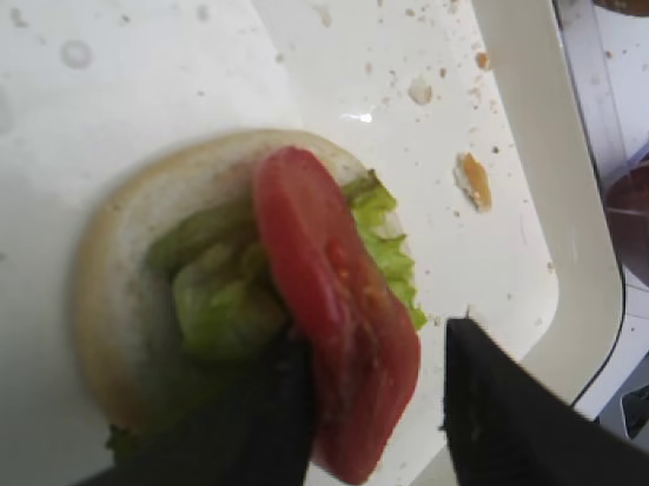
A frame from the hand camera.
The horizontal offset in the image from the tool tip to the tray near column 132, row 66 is 57 mm to the left.
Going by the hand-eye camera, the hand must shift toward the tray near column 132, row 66 up.
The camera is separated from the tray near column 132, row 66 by 132 mm.
